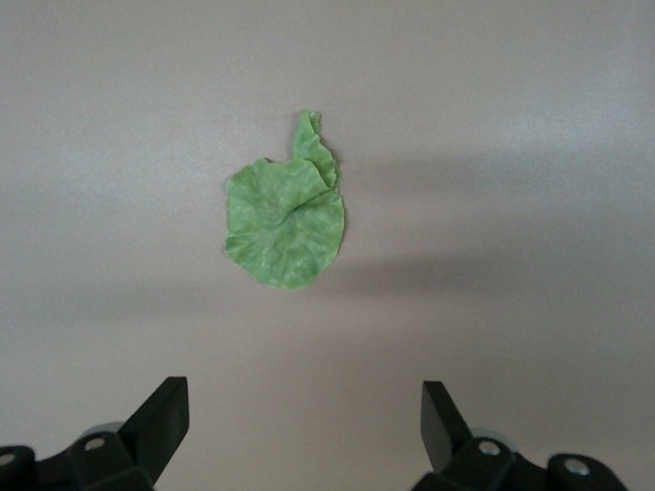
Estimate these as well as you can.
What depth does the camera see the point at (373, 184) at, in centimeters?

Roughly 34.2 centimetres.

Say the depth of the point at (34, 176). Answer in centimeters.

Its depth is about 34.0 centimetres.

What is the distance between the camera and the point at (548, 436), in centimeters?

38.8 centimetres or so.

